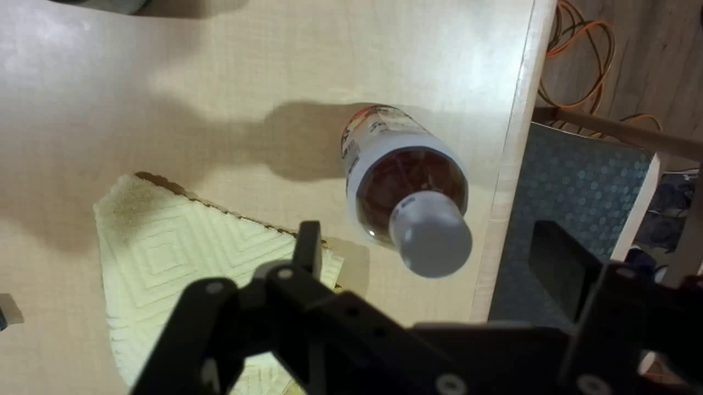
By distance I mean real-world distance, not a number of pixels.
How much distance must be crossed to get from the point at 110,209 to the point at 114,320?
89 millimetres

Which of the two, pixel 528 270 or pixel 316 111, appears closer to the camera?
pixel 316 111

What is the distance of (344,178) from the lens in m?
0.37

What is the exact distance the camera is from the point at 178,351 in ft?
0.28

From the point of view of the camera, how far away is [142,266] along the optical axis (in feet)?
1.06

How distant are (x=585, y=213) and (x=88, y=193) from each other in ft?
2.48

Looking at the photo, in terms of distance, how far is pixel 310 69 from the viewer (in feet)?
1.10

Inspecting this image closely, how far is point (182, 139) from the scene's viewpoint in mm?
347

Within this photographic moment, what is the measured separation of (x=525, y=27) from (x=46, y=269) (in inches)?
19.01

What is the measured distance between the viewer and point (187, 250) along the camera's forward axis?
34.3cm

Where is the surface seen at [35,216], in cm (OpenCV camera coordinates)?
(-28.7, 1.7, 36.3)

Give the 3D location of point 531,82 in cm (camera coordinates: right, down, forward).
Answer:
(15.5, -10.1, 35.1)

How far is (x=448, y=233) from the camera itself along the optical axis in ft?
0.54

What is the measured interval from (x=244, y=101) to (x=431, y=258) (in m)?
0.24

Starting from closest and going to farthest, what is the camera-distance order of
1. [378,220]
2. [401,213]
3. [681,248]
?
[401,213], [378,220], [681,248]

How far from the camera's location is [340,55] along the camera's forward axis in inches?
13.07

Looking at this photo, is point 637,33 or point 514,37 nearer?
point 514,37

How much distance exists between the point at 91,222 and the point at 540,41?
42.6 cm

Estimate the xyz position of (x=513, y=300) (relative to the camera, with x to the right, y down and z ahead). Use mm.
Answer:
(313, 202, 795)

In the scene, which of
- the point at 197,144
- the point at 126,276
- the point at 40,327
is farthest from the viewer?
the point at 40,327

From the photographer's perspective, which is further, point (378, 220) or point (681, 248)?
point (681, 248)

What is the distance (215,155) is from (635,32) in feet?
4.09

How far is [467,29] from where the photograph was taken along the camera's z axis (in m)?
0.33
